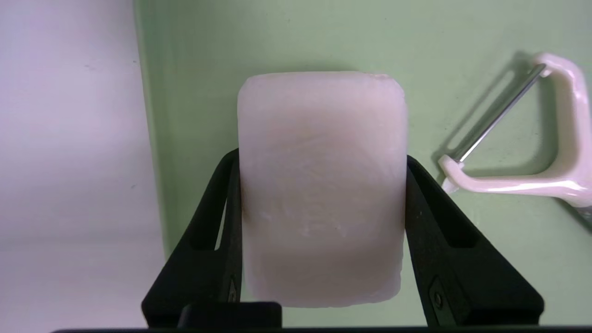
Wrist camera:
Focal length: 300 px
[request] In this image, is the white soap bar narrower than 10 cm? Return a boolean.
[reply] True
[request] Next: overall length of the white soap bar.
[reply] ~8.9 cm
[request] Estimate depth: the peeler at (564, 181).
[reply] ~12.7 cm
